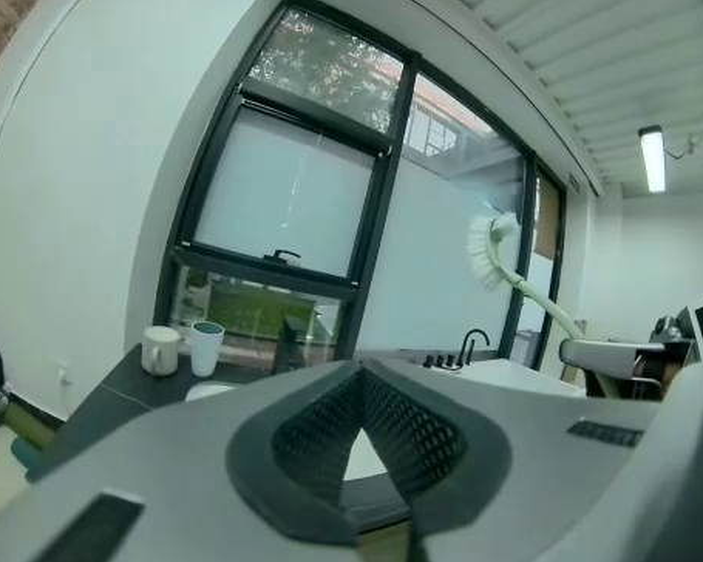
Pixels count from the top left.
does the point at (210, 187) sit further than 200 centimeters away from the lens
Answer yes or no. No.
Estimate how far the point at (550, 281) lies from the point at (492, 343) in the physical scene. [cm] 123.5 centimeters.
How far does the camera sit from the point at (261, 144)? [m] 1.098 meters.
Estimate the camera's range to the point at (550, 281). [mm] 2314 millimeters.
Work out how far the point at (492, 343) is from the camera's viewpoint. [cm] 205.7 centimeters.
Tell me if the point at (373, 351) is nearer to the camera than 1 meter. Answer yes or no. No.
